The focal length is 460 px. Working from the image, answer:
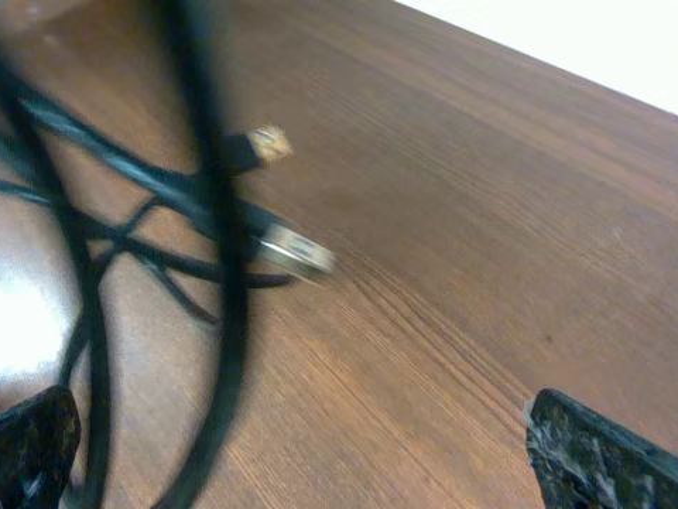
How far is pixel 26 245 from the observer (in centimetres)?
48.3

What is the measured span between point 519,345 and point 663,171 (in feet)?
0.872

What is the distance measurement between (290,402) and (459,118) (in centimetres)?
38.8

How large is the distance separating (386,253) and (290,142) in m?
0.199

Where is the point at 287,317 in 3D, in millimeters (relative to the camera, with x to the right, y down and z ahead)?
(-48, 58, 420)

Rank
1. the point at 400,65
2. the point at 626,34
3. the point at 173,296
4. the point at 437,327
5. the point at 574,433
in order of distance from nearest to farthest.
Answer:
1. the point at 574,433
2. the point at 437,327
3. the point at 173,296
4. the point at 626,34
5. the point at 400,65

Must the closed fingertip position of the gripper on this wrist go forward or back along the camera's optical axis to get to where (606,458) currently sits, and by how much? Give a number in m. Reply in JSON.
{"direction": "back", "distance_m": 0.019}

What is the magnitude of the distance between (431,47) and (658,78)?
0.271 metres

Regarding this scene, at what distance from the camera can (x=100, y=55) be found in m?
0.694

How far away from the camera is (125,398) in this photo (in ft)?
1.254

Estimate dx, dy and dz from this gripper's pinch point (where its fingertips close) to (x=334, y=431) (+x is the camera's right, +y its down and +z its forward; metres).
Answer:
(0.003, 0.105, 0.267)

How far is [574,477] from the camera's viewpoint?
0.085 metres

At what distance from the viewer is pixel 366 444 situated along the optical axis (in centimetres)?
35.6

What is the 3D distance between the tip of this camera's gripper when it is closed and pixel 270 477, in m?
0.287

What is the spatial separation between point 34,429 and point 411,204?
1.448ft

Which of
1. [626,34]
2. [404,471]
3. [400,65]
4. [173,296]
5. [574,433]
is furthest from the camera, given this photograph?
[400,65]

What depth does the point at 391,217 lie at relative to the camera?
0.481 meters

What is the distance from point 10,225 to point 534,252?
1.864 feet

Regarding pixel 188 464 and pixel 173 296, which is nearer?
pixel 188 464

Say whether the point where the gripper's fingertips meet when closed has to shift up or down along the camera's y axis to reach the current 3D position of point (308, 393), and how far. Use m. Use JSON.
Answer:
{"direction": "down", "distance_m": 0.081}

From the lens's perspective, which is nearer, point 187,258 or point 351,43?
point 187,258

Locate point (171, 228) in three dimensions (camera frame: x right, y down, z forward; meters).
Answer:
(-0.182, -0.028, 0.487)

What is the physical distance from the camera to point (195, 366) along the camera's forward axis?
15.62 inches

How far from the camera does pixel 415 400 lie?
37.4 cm

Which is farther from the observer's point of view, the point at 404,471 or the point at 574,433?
the point at 404,471

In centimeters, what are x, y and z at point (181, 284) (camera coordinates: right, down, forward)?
(-15.7, 3.0, 44.5)

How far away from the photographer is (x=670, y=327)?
0.401 m
